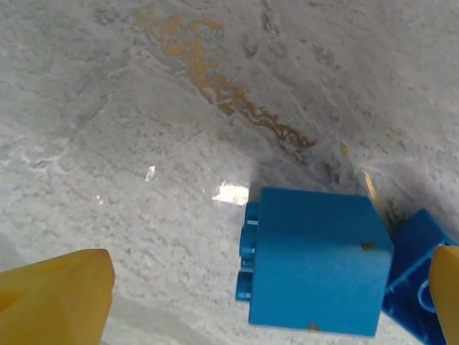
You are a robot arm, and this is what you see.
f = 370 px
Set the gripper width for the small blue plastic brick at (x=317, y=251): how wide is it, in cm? Looks like 4.2 centimetres.
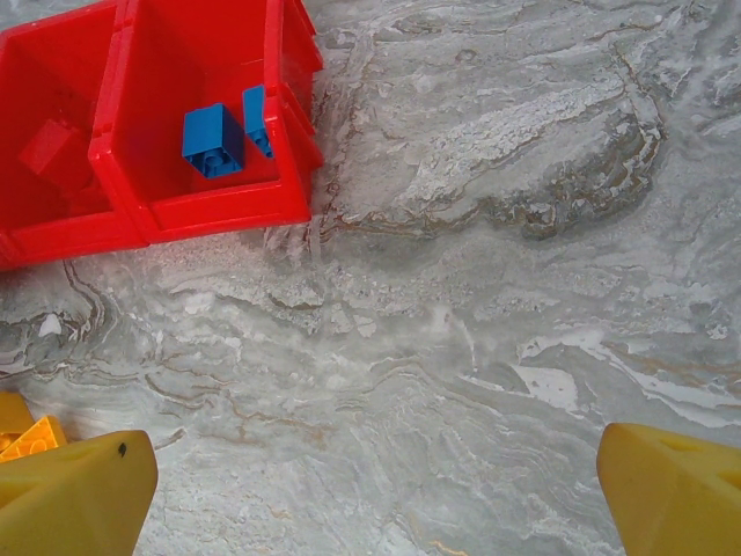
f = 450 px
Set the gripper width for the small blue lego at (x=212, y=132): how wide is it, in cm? Looks like 4.2 centimetres.
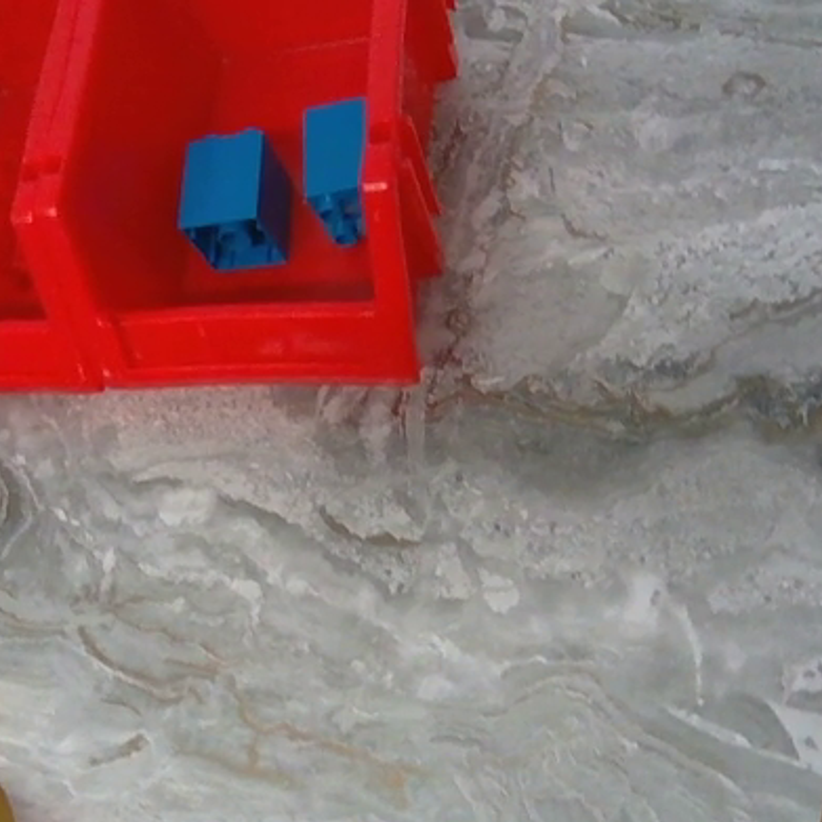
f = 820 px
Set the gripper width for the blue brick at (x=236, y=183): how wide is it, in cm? Looks like 4.2 centimetres.
